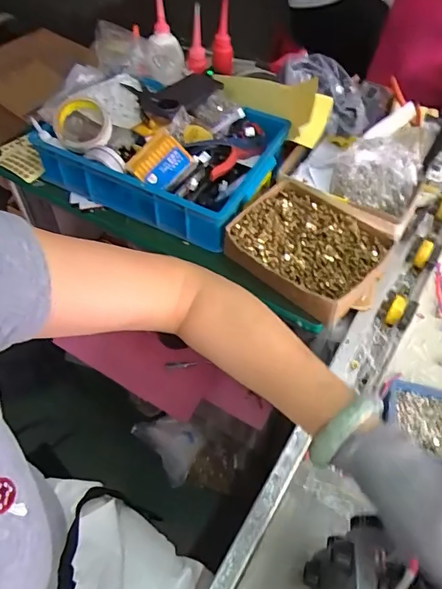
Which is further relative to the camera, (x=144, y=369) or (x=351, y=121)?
(x=144, y=369)

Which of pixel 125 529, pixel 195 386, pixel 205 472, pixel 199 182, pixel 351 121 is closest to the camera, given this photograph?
pixel 125 529

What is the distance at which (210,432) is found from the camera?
4.135 ft

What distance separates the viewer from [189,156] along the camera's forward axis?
739mm

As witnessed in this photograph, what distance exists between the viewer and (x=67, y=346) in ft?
3.548

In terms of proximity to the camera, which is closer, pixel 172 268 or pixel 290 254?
pixel 172 268

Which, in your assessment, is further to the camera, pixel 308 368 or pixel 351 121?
pixel 351 121

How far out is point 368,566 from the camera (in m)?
0.349

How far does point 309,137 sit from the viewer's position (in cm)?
78.3

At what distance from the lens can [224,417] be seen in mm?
1243

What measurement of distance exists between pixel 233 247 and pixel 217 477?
75.2cm

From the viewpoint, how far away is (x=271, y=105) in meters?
0.854

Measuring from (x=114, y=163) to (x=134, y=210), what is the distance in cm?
8.0

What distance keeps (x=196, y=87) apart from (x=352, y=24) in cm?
109.2

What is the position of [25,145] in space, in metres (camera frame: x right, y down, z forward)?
(-0.363, -0.277, 0.851)

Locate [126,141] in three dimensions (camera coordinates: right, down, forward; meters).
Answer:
(-0.165, -0.268, 0.801)

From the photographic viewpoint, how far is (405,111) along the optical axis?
820 millimetres

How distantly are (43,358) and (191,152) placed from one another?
2.882 ft

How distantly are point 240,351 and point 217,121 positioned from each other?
1.815ft

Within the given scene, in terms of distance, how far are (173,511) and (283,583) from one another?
73.7 centimetres

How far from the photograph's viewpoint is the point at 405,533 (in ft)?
0.969

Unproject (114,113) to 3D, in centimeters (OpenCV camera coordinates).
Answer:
(-19.0, -32.0, 81.1)

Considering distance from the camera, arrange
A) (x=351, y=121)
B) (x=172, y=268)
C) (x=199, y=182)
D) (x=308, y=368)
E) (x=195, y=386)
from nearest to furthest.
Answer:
(x=308, y=368) → (x=172, y=268) → (x=199, y=182) → (x=351, y=121) → (x=195, y=386)
